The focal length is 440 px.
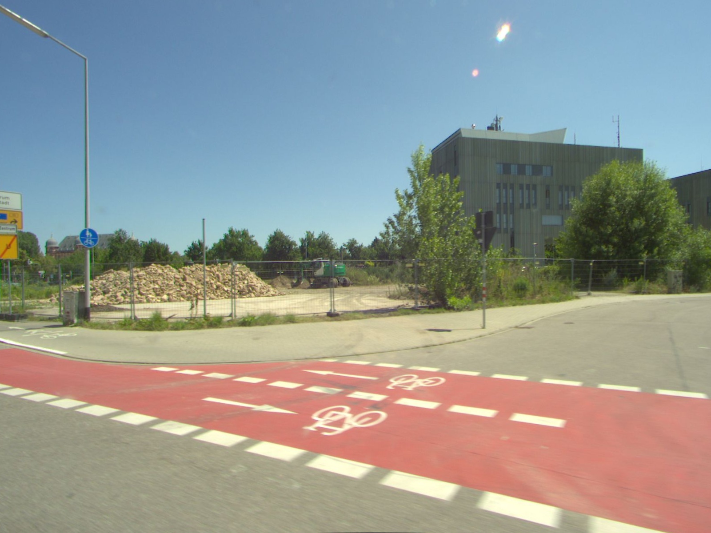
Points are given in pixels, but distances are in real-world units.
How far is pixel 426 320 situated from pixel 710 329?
7836 mm

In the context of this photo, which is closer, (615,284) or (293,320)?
(293,320)

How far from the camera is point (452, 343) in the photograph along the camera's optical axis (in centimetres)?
1001

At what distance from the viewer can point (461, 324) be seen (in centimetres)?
1362

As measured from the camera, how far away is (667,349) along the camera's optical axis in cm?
833

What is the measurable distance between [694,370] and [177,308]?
2087cm

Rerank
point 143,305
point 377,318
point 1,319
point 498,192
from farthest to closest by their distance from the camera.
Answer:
point 498,192, point 143,305, point 1,319, point 377,318

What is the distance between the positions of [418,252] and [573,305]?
7.78 m

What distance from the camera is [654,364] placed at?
23.1 feet

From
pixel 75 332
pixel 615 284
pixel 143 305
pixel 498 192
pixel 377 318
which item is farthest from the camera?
pixel 498 192

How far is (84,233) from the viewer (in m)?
14.1

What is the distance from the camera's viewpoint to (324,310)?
19335mm

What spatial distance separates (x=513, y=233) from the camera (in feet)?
249

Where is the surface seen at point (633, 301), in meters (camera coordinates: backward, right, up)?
(-21.61, 14.08, -1.71)

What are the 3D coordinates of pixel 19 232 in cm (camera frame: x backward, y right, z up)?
(-1725, -1287, 124)

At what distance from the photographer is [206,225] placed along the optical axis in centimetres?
1393

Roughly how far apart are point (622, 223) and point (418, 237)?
18.2 meters

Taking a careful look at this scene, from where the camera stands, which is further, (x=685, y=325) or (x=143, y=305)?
(x=143, y=305)

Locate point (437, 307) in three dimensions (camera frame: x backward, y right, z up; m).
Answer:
(-18.67, 3.56, -1.71)

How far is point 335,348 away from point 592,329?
24.0 ft

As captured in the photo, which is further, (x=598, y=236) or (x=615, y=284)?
(x=598, y=236)

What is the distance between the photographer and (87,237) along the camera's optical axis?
14.2 m

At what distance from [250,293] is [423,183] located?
16827 millimetres
